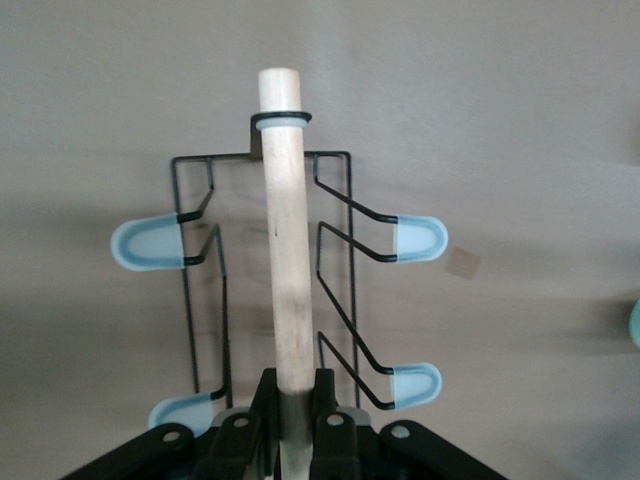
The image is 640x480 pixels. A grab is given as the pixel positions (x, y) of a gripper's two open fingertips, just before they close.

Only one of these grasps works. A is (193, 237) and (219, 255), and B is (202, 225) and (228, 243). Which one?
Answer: A

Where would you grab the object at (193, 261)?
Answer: [[180, 263], [232, 238]]

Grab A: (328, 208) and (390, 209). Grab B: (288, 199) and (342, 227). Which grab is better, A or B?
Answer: A

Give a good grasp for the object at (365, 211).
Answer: [[337, 227], [363, 180]]

